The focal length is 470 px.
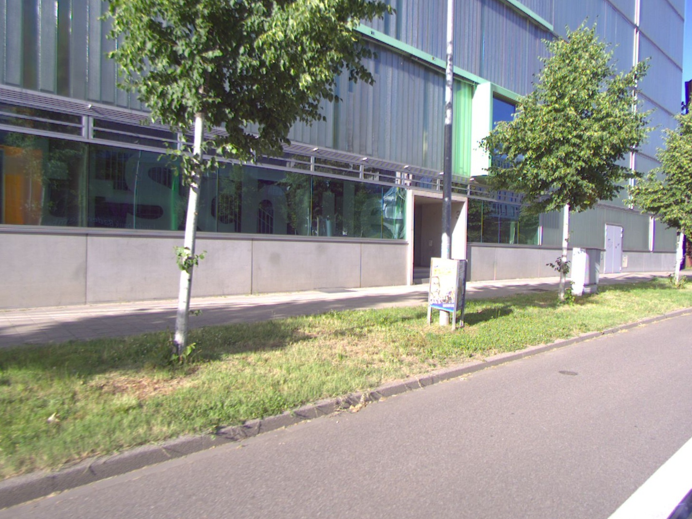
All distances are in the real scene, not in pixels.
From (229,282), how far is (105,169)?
16.9 ft

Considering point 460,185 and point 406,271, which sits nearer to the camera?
point 406,271

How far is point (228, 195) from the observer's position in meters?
60.8

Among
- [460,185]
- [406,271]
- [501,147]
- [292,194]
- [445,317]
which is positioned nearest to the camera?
[445,317]

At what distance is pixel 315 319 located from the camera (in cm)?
830

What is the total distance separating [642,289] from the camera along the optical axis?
633 inches

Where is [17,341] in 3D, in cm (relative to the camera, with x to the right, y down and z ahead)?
(-424, 102, 599)

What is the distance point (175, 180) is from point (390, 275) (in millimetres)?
7348

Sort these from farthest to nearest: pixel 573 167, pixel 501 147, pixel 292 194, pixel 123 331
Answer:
pixel 292 194 → pixel 501 147 → pixel 573 167 → pixel 123 331

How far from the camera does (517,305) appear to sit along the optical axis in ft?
37.4

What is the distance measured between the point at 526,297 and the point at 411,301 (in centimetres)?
380

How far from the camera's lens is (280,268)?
40.1ft

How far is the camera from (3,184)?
27.0ft

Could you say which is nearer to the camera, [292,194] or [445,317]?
[445,317]

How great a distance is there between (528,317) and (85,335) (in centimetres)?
807

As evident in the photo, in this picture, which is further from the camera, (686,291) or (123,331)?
(686,291)

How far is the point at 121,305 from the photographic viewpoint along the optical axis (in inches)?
356

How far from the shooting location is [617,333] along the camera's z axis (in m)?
8.91

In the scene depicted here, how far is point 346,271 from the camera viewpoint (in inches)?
542

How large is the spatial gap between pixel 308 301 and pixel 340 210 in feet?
30.3

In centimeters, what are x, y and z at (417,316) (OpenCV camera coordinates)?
(140, 108, 947)

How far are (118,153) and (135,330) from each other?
8.26 m

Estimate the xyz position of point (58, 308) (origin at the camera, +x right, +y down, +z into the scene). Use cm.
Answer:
(-519, 84, 838)
